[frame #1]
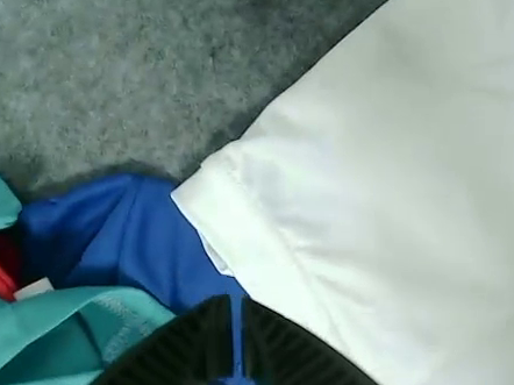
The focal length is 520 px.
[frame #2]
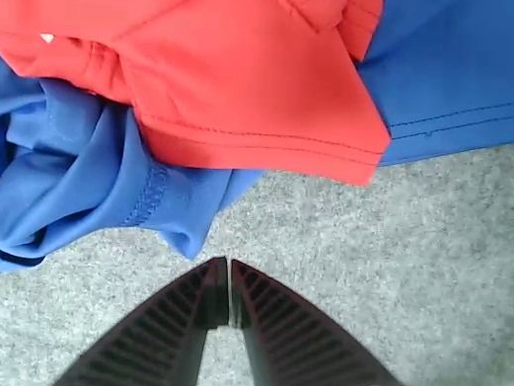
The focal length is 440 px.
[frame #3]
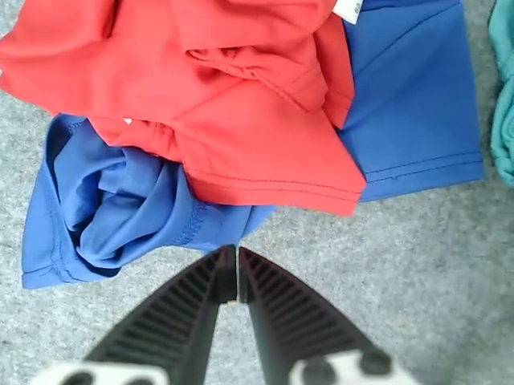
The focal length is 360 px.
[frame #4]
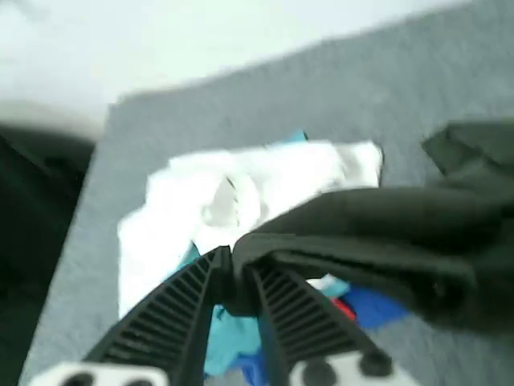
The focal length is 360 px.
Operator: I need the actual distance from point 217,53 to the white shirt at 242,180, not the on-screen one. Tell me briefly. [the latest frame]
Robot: Straight-line distance, point 217,53 to the white shirt at 242,180: 29.1 cm.
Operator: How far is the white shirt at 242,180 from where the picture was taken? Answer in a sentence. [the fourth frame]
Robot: In camera coordinates, the white shirt at 242,180 has a depth of 31.6 cm.
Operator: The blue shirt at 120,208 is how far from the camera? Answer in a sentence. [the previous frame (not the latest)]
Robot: The distance between the lens and the blue shirt at 120,208 is 17.2 cm.
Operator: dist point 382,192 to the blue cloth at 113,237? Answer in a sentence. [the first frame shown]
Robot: Measured point to point, point 382,192 and the blue cloth at 113,237 are 12.2 cm apart.
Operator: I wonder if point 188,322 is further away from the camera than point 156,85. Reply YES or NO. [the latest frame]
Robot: NO
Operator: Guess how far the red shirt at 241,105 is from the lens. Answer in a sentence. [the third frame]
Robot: The z-distance from the camera to the red shirt at 241,105 is 18.0 cm.
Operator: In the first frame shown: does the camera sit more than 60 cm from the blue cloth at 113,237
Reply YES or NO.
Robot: NO
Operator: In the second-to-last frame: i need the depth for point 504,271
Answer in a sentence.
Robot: The distance from the camera to point 504,271 comes out to 23.4 cm.
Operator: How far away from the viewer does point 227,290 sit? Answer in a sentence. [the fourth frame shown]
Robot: Seen from the camera, point 227,290 lies at a depth of 12.2 cm.
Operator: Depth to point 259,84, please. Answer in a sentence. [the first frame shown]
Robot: The distance from the camera to point 259,84 is 23.3 cm.
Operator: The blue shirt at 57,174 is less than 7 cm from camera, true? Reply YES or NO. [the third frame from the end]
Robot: NO
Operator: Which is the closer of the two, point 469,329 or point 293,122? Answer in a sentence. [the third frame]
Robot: Between point 469,329 and point 293,122, the one that comes first in depth is point 293,122.
